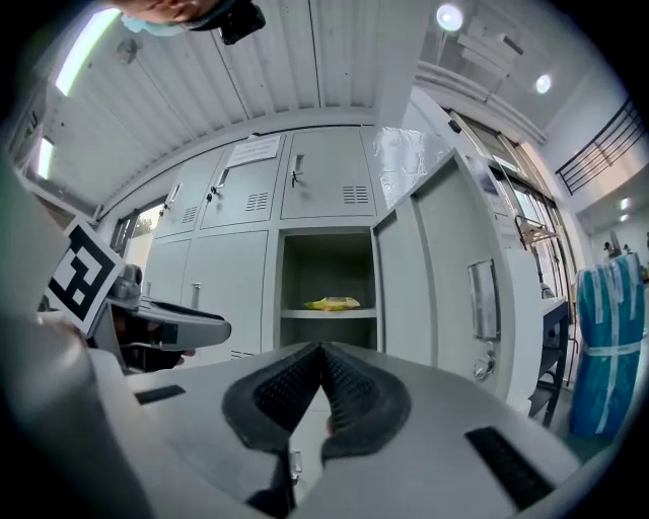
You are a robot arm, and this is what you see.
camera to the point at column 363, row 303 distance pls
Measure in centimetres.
71.7 cm
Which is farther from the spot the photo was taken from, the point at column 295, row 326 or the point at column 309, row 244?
The point at column 295, row 326
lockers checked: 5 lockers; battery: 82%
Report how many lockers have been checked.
5 lockers
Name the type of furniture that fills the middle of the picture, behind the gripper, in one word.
Lockers
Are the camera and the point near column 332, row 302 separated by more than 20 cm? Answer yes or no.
Yes
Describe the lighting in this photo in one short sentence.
The room is brightly lit by ceiling lights, with some daylight coming through the windows.
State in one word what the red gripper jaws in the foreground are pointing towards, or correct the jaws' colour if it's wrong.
Black
